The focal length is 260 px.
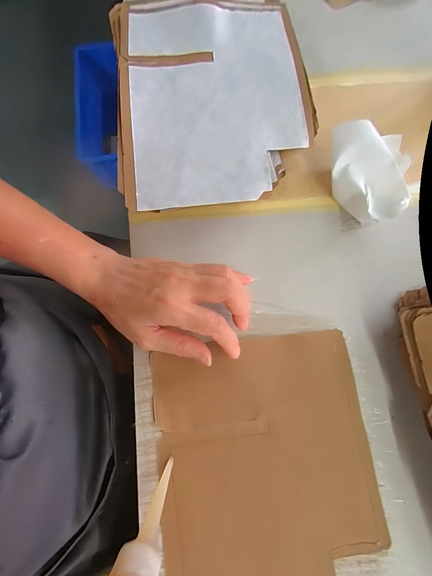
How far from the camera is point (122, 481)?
30.5cm

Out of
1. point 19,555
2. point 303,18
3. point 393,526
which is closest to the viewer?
point 19,555

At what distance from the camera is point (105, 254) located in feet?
0.811

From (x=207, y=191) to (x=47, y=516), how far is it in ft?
1.060

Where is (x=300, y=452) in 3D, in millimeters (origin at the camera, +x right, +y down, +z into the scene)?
(78, 151, 242)

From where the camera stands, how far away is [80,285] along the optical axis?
0.234 metres

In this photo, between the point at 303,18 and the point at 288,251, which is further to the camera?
the point at 303,18

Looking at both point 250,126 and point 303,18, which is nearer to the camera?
point 250,126

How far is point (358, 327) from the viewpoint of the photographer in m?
0.269

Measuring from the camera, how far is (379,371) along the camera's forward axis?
0.261 m

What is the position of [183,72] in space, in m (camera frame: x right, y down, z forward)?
(-0.036, -0.235, 0.286)

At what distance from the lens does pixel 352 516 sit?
9.16 inches

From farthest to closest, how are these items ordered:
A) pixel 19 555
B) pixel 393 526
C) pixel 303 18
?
pixel 303 18
pixel 393 526
pixel 19 555

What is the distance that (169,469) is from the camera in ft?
0.759

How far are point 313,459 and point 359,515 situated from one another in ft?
0.196

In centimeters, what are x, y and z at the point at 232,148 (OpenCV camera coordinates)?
(1.7, -14.0, 26.4)

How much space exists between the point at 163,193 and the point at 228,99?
0.125 metres

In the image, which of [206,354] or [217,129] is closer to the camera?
[206,354]

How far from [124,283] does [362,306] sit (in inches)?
9.28

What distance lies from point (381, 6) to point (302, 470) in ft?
1.925

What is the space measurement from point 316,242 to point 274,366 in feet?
0.448

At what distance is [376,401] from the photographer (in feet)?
0.833

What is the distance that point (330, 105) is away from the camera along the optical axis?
0.338 meters
